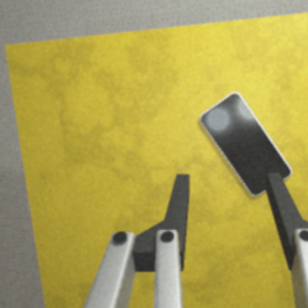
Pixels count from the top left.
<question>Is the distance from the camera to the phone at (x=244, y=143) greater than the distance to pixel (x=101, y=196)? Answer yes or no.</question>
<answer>No.</answer>
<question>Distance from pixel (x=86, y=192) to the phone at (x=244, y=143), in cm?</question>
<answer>26 centimetres.</answer>
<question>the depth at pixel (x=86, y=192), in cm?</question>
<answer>49 centimetres.</answer>
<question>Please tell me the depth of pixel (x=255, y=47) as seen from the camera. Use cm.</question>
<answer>35 centimetres.</answer>
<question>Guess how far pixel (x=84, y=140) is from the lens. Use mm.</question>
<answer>472 millimetres.</answer>
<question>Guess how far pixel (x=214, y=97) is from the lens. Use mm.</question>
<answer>388 millimetres.</answer>
